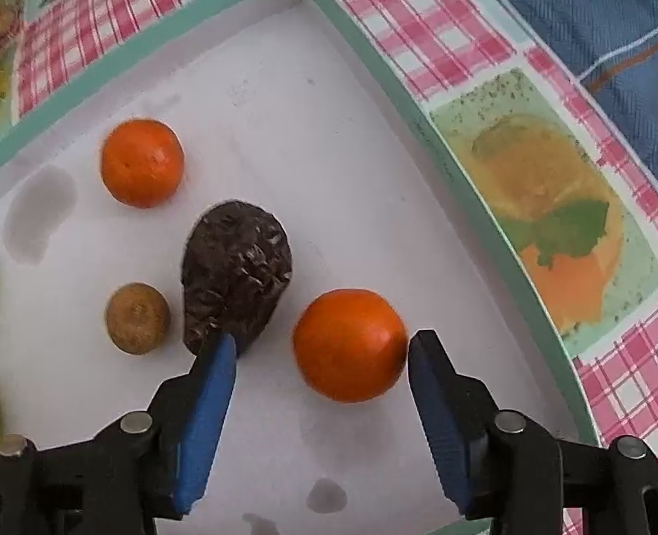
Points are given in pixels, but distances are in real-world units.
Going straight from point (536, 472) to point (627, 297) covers 4.2 inches.
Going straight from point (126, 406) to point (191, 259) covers 3.0 inches.
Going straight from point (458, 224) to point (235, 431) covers 4.3 inches.
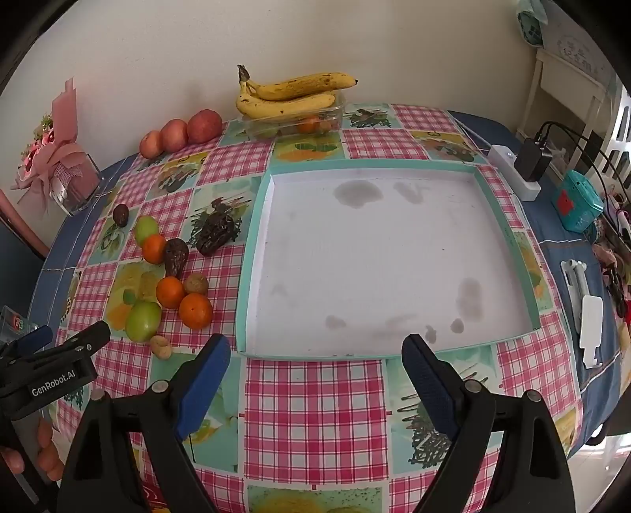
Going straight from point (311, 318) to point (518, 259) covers 9.0 inches.
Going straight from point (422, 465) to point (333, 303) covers 6.7 inches.
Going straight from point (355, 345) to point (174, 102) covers 24.1 inches.
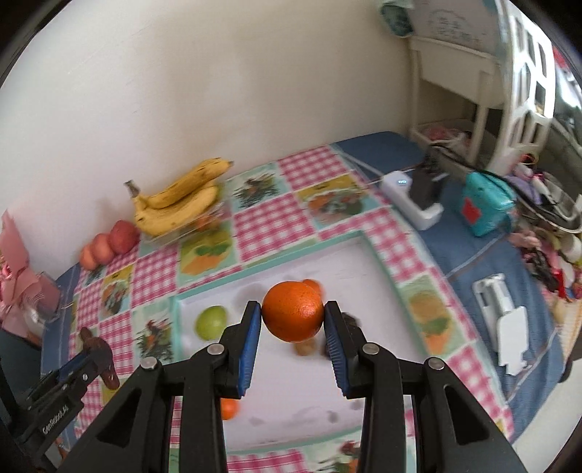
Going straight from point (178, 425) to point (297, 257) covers 11.6 inches.
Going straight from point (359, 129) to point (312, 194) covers 9.5 inches.
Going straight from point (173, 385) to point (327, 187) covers 15.1 inches.
